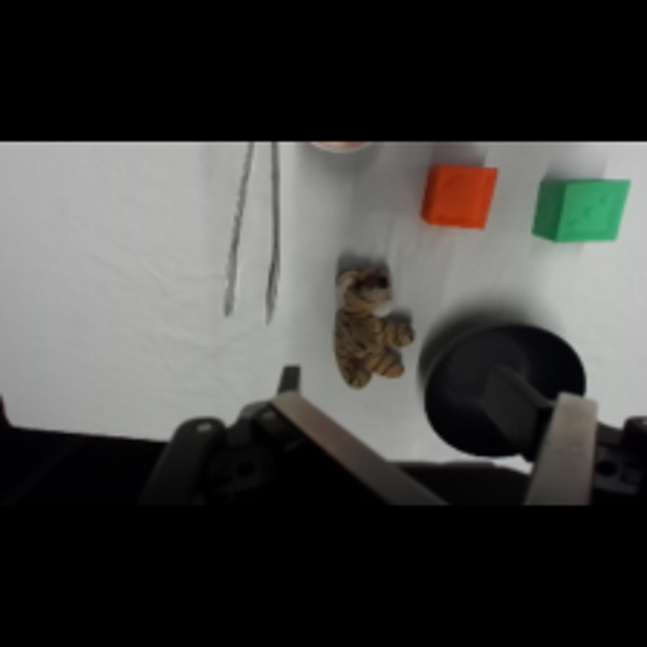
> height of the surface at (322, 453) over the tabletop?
33.8 cm
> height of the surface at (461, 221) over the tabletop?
4.8 cm
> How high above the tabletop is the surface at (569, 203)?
5.1 cm
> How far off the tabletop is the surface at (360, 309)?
3.8 cm
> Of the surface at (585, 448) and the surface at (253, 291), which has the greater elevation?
the surface at (585, 448)
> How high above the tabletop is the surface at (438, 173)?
4.6 cm
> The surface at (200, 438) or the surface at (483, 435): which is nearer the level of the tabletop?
the surface at (483, 435)
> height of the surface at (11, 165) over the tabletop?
0.0 cm
